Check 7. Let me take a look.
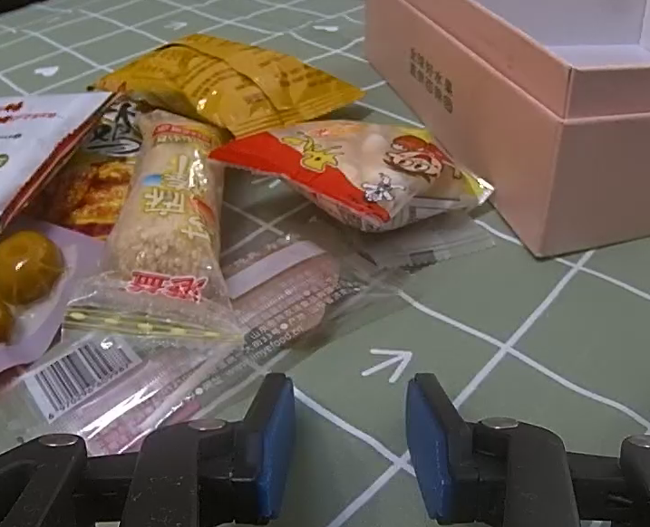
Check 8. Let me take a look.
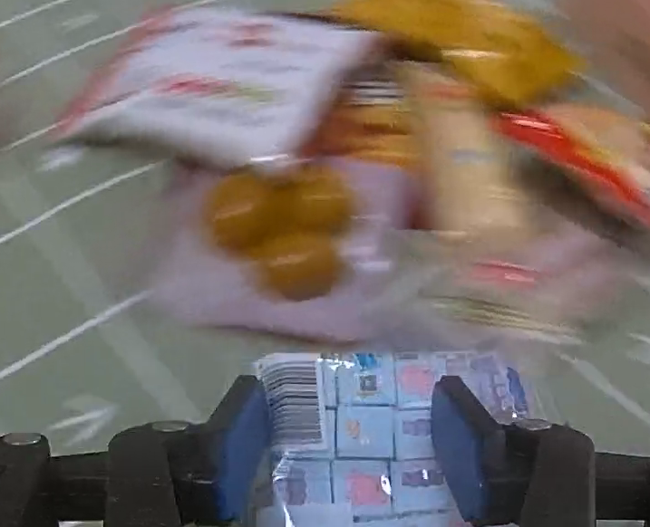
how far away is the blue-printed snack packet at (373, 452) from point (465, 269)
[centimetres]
9.4cm
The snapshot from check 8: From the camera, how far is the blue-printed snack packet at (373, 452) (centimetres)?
13.3cm
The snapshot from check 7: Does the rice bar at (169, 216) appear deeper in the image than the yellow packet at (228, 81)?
no
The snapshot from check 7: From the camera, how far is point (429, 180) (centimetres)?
21.7cm
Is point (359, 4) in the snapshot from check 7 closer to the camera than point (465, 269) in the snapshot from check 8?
no
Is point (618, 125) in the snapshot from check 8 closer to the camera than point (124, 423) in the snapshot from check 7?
no
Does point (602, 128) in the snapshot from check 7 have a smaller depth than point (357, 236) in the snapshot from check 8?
yes
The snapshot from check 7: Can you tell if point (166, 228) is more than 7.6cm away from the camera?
yes
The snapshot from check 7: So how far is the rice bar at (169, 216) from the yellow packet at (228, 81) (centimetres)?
9.7cm
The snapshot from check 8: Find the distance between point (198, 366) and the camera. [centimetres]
20.2cm
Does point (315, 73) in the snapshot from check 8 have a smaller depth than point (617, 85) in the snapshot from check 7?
no
